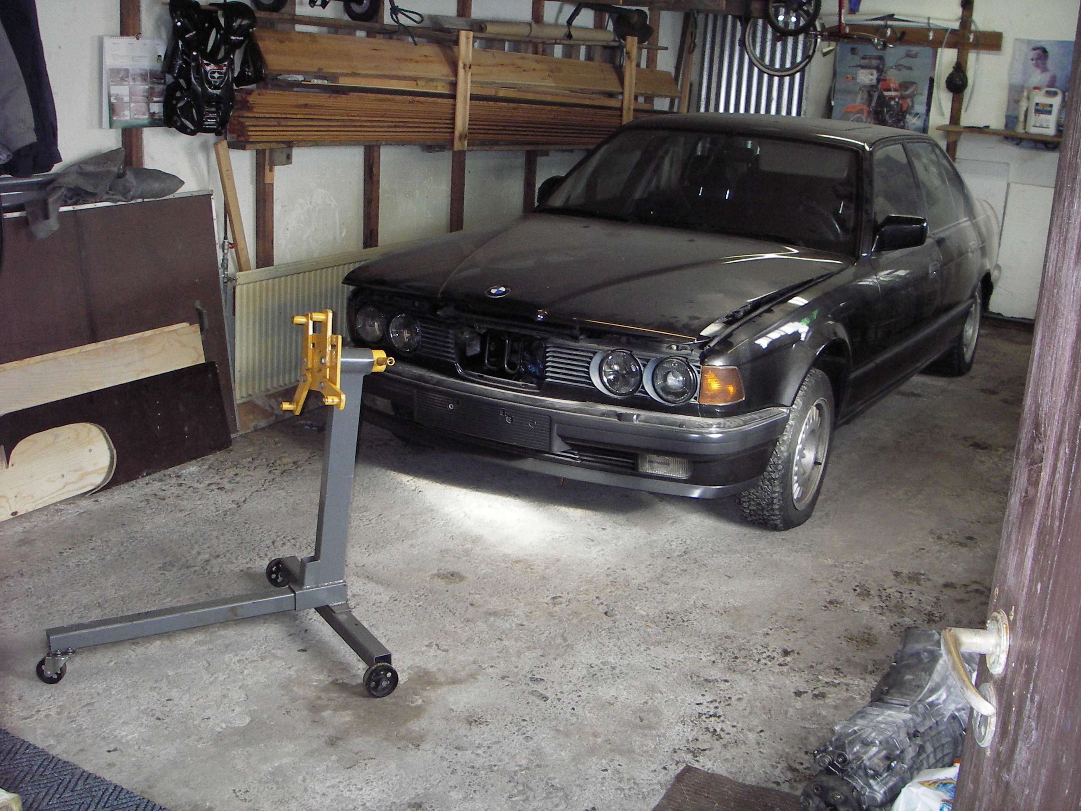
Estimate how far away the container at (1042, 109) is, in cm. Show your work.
Endpoints: (1047, 87), (1040, 134)
Physical size ~ 30.3 cm
Size in the image = sqrt((1047 - 1040)**2 + (134 - 87)**2) = 48 px
Focal length ~ 1190 px
Depth = focal length * physical size / size in the image = 1190 * 30.3 / 48 = 751.2 cm
